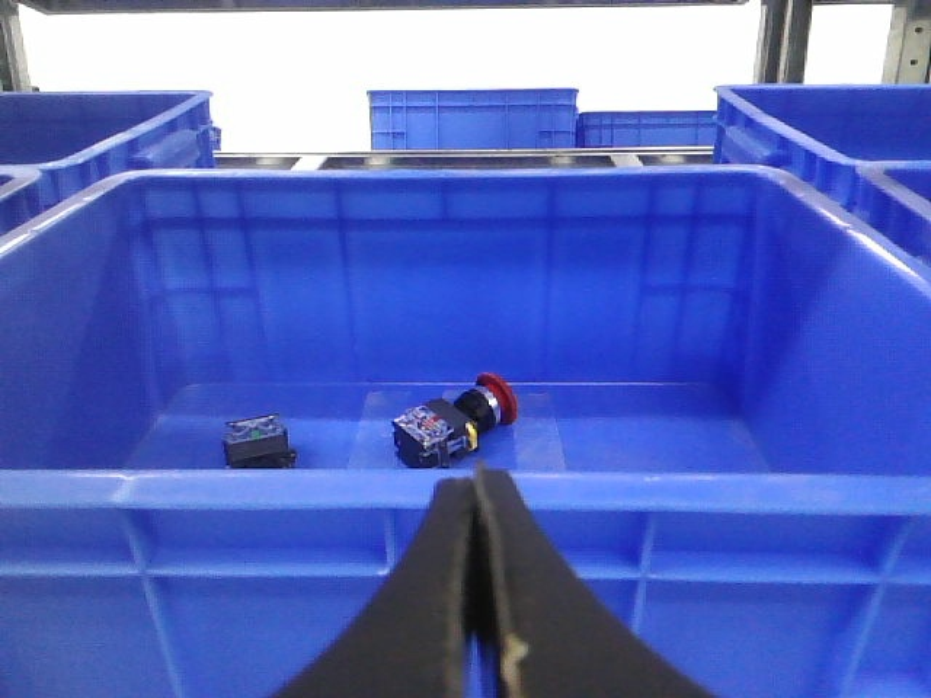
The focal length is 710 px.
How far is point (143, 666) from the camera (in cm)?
22.3
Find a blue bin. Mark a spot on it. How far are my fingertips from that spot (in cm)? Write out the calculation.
Where the fingertips would meet: at (479, 528), depth ≈ 11.7 cm
Blue bin: at (412, 119), depth ≈ 149.8 cm
Forward = object depth - fingertip depth = 149.8 - 11.7 = 138.1 cm
Right of the fingertips ≈ -10.5 cm
Down from the fingertips ≈ -47.5 cm
Distance = √(forward² + right² + down²) = √(138.1² + (-10.5)² + (-47.5)²) = 146.4 cm
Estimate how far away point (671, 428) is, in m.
0.48
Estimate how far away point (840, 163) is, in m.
0.48
